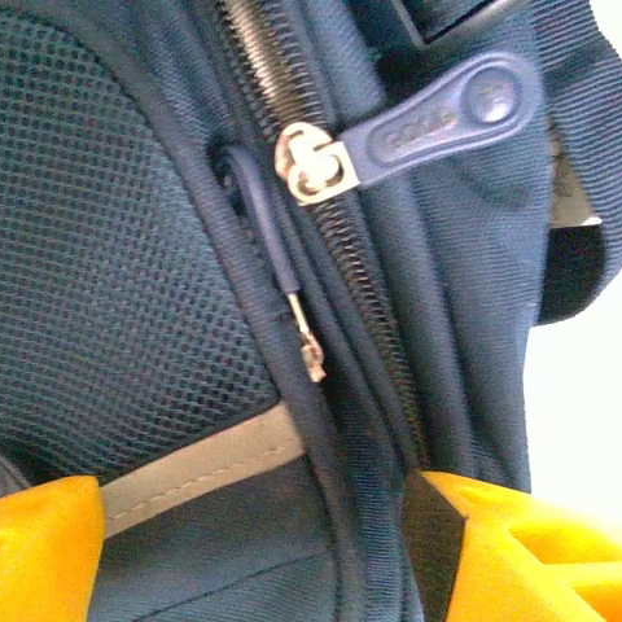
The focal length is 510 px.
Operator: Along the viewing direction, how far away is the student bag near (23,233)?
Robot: about 4 inches
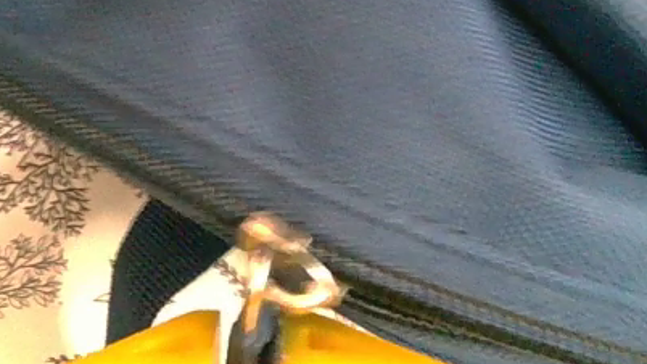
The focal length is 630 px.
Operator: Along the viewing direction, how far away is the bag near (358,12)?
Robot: about 3 inches
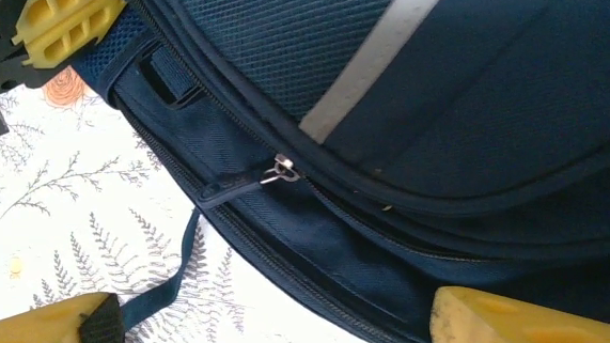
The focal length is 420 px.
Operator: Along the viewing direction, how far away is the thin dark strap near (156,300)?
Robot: about 9 inches
